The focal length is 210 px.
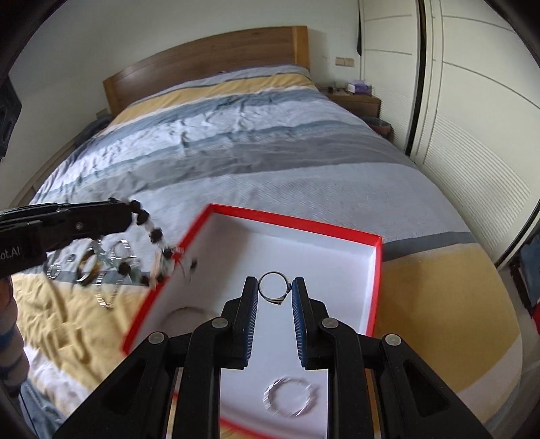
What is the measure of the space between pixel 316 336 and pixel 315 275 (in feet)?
0.470

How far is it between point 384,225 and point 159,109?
140.5 cm

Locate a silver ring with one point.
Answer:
(273, 289)

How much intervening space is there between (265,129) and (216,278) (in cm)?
44.8

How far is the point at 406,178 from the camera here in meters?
0.321

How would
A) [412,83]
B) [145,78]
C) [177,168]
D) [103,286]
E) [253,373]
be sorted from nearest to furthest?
[253,373] < [103,286] < [177,168] < [412,83] < [145,78]

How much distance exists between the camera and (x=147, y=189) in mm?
368

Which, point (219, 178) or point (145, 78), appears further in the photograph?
point (145, 78)

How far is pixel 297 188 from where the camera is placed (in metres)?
0.312

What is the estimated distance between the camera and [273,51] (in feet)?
3.927

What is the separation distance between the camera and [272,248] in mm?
242

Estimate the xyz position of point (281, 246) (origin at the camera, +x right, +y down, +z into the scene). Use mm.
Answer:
(8, 20, 242)

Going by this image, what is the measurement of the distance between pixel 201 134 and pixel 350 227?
1.714 feet

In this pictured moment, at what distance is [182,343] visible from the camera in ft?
0.225

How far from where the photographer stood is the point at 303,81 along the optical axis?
1.062 meters

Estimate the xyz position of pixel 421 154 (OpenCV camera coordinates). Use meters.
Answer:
(0.906, -0.464, 0.987)

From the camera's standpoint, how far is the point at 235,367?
66 mm

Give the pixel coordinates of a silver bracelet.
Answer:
[290, 397]

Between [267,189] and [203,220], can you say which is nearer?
[203,220]
